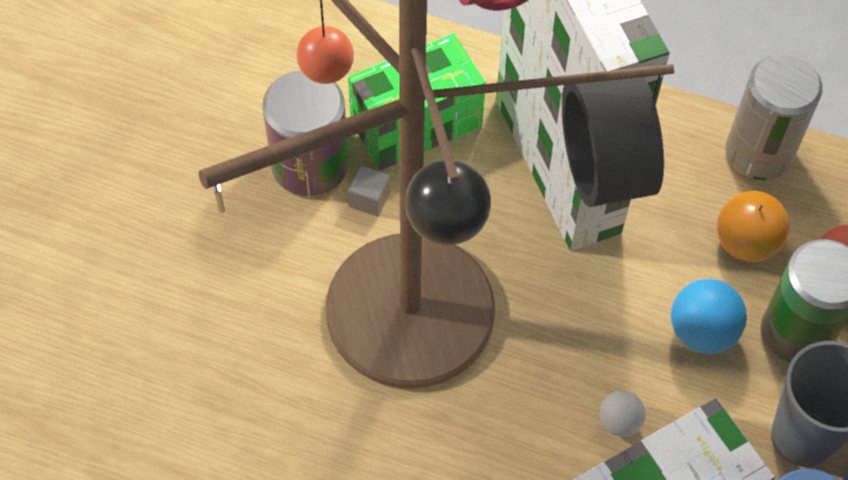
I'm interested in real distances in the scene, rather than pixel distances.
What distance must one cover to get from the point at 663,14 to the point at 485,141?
1018 millimetres

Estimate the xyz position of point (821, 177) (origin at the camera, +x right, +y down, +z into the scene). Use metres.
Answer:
(0.382, -0.060, 1.431)

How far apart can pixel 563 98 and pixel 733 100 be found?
4.163ft

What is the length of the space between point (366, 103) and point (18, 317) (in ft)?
1.22

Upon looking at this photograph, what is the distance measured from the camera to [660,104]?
147.0cm

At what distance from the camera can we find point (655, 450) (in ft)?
4.12

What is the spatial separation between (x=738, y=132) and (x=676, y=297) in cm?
18.1

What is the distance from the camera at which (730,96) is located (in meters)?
2.30

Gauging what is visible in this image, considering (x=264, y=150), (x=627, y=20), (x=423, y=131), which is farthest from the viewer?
(x=627, y=20)

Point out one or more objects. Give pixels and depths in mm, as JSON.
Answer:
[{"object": "ball", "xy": [325, 55], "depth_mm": 1080}]

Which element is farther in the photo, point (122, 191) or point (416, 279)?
point (122, 191)

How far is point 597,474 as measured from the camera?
124.5 cm

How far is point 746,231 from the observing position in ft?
4.40

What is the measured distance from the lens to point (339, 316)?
4.390 feet

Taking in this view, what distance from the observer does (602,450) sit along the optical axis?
4.247 ft

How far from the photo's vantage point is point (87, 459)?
1.28m

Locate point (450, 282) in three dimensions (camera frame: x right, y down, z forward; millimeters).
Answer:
(24, 39, 1356)

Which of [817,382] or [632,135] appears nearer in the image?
[632,135]
